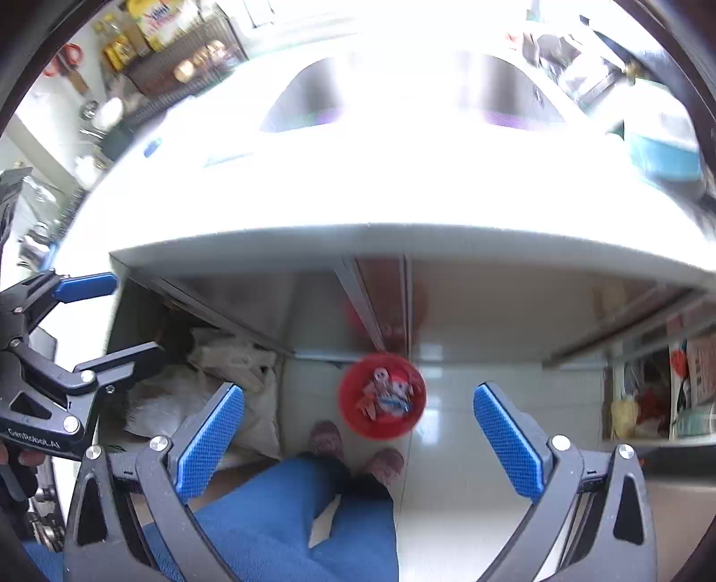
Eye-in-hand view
<question>Range to point x=151, y=357? [m] Use a full sentence.</question>
<answer>The z-distance from the camera to point x=151, y=357 is 0.083 m.</answer>
<question>how much farther is point x=498, y=368 compared to point x=268, y=327
[m] Use a full sentence.</question>
<answer>From the viewpoint, point x=498, y=368 is farther than point x=268, y=327 by approximately 0.218 m.</answer>
<question>How far away from the viewer does point x=373, y=314 sit? [m] Use a full sentence.</question>
<answer>From the viewpoint of this photo, point x=373, y=314 is 0.367 m away.</answer>
